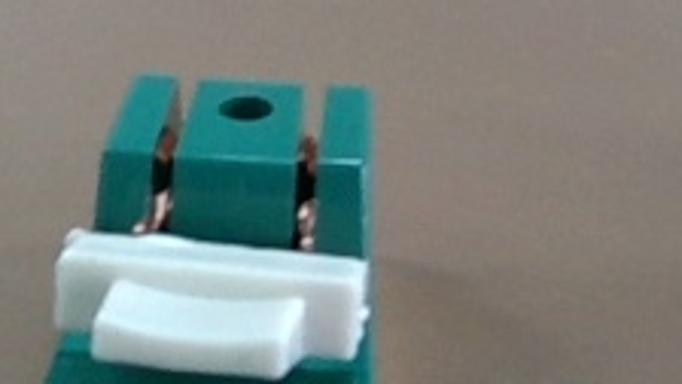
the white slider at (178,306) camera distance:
139 mm
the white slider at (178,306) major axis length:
38 mm
